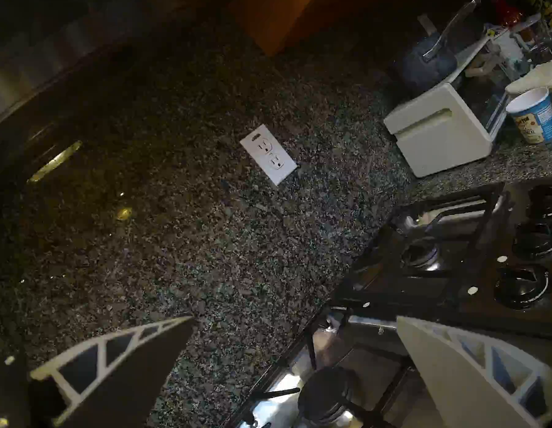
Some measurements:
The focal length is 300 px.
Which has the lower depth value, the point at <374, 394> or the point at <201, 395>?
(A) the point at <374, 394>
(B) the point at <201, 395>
(A) the point at <374, 394>
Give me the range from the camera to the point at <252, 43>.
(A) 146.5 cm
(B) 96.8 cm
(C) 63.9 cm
(C) 63.9 cm
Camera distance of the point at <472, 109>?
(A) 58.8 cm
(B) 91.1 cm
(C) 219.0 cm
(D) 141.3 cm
(A) 58.8 cm
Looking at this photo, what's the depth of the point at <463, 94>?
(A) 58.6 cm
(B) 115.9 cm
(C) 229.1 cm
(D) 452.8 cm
(A) 58.6 cm
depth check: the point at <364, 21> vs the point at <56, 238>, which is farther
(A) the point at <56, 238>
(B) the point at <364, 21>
(B) the point at <364, 21>
